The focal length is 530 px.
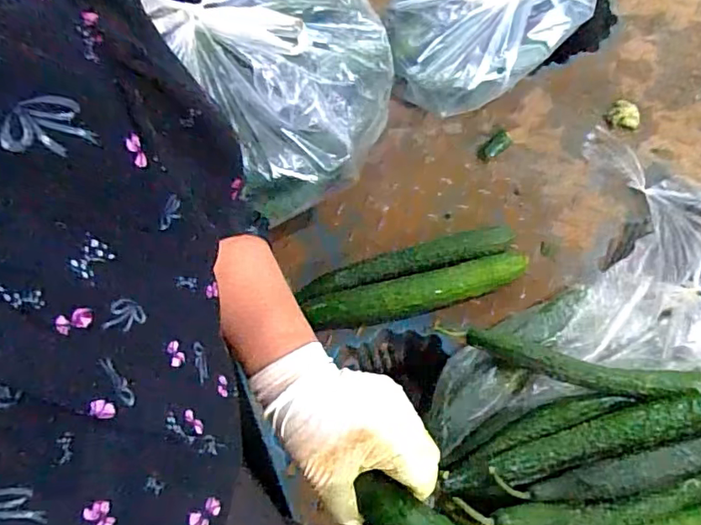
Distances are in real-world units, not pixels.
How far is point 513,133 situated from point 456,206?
0.143 meters

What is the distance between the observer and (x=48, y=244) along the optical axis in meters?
0.200

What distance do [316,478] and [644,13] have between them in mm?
855

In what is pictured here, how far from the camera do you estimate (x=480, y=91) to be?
0.716 m

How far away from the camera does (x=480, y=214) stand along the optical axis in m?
0.718

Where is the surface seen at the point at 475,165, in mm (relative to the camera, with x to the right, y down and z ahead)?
(178, -136, 744)

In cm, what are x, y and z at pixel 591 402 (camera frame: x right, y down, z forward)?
(26.6, 15.5, 55.3)

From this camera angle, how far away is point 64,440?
207 millimetres

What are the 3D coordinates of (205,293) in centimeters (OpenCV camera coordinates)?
(-7.3, 1.6, 28.4)

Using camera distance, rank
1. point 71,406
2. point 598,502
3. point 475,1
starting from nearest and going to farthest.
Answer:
point 71,406, point 598,502, point 475,1

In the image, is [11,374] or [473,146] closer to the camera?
[11,374]

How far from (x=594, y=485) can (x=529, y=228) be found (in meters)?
0.345

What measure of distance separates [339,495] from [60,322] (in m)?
0.213

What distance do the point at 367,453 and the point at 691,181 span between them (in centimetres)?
63.2

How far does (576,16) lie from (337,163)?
0.412 m

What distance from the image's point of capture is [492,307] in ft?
2.235

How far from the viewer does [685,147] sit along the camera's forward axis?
0.721 meters

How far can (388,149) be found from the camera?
2.518ft

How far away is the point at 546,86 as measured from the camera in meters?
0.773

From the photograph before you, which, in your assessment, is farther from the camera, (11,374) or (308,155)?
(308,155)

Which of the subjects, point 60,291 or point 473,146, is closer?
point 60,291

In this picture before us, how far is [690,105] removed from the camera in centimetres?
74.7

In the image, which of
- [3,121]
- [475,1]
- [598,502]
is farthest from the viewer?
[475,1]
